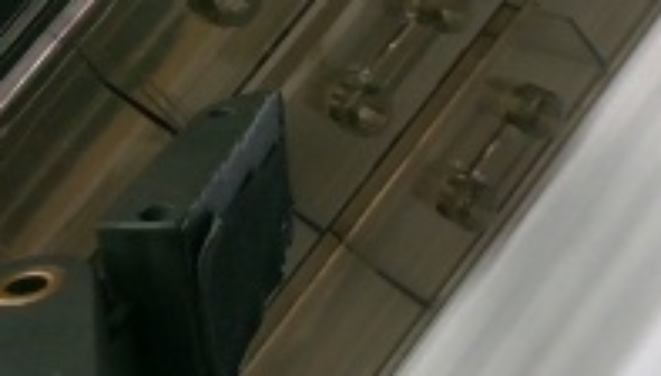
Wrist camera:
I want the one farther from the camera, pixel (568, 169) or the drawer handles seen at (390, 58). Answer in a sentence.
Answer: Between pixel (568, 169) and the drawer handles seen at (390, 58), the object deeper in the scene is pixel (568, 169).
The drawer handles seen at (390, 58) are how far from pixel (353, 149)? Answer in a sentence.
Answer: distance from pixel (353, 149) to the drawer handles seen at (390, 58) is roughly 0.8 in
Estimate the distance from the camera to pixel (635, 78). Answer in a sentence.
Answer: Pixel (635, 78) lies at roughly 6.6 in from the camera.
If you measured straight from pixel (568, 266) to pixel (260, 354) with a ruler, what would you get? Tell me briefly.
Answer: Straight-line distance, pixel (568, 266) to pixel (260, 354): 2.7 in.
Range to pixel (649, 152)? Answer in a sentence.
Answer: The scene depth at pixel (649, 152) is 6.0 in.
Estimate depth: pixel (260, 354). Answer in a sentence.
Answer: The range from the camera to pixel (260, 354) is 6.2 in.
